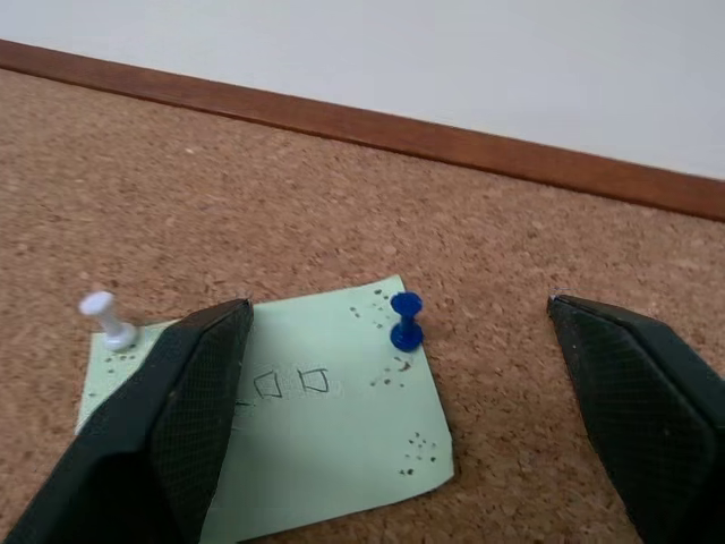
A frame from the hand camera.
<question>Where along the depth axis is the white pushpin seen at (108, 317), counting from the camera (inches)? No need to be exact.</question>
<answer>4 in.</answer>
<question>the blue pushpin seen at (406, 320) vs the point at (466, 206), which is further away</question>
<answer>The point at (466, 206).</answer>
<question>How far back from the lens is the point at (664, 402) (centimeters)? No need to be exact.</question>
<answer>6 cm.</answer>
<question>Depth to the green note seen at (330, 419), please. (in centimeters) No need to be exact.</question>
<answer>9 cm.</answer>
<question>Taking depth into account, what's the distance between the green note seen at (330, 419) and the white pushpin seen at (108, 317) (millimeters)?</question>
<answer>53 mm.</answer>
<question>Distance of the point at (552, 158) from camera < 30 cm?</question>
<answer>Yes.</answer>
